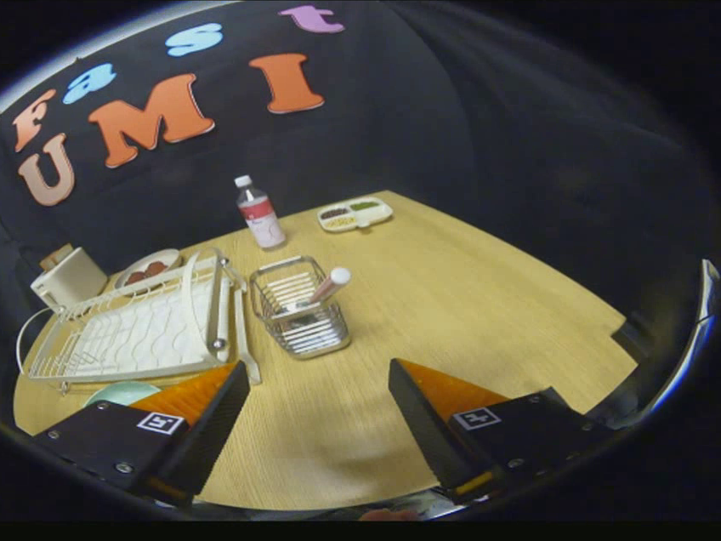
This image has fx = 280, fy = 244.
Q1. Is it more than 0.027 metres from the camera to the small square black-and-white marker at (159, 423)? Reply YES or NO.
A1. YES

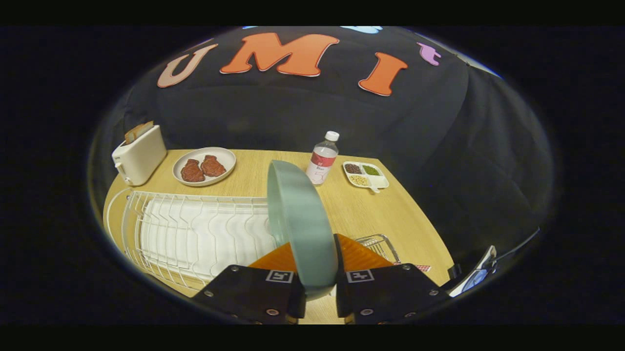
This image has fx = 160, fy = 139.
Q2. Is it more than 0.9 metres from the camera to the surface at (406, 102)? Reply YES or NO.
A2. NO

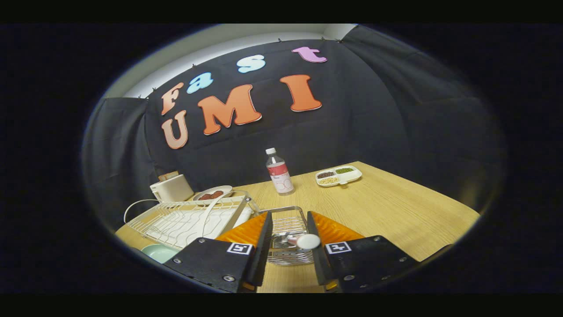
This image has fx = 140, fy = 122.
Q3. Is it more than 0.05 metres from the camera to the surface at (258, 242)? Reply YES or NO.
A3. YES

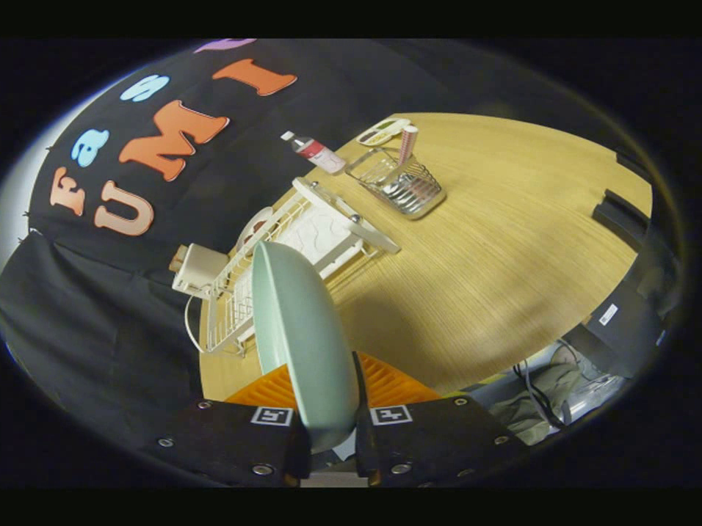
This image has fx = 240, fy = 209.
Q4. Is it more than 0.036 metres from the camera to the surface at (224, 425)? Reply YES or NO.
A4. YES

